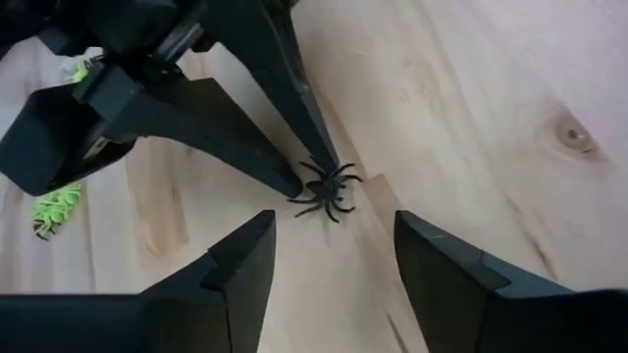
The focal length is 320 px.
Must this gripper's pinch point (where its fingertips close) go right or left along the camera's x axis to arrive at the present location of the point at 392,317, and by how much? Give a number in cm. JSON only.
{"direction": "right", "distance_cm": 2.0}

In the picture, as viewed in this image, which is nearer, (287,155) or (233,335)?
(233,335)

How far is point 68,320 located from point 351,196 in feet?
0.362

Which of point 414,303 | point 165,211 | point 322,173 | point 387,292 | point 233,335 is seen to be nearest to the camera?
point 233,335

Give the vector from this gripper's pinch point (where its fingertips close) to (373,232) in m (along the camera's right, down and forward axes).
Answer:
(0.014, 0.005, 0.018)

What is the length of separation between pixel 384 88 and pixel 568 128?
0.067m

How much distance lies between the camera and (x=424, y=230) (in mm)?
89

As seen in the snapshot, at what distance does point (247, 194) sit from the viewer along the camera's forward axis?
6.35 inches

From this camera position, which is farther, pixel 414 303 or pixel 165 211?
pixel 165 211

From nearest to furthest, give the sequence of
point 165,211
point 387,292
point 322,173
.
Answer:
point 387,292 < point 322,173 < point 165,211

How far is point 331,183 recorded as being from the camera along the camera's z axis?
141 millimetres

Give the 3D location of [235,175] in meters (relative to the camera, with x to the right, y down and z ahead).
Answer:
(-0.040, 0.001, 0.168)

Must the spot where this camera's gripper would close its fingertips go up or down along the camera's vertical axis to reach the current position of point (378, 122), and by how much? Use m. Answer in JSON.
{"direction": "up", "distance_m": 0.041}

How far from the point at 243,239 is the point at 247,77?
12.2 cm

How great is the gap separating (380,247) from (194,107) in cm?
9.3

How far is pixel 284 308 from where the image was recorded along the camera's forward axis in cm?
13.9

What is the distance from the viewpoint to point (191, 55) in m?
0.208

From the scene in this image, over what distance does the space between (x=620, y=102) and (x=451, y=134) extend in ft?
0.163

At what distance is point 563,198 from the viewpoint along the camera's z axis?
10.1cm

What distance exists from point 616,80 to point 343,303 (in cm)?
12.1

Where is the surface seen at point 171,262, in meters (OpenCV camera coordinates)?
(-0.078, 0.049, 0.176)

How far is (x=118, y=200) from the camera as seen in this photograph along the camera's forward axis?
211mm

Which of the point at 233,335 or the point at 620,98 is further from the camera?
the point at 620,98

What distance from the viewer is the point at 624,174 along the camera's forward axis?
0.314ft

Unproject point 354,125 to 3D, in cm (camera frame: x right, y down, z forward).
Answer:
(1.9, -2.2, 14.2)

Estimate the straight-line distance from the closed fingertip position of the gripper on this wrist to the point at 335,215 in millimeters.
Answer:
28

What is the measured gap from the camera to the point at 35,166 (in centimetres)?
12.5
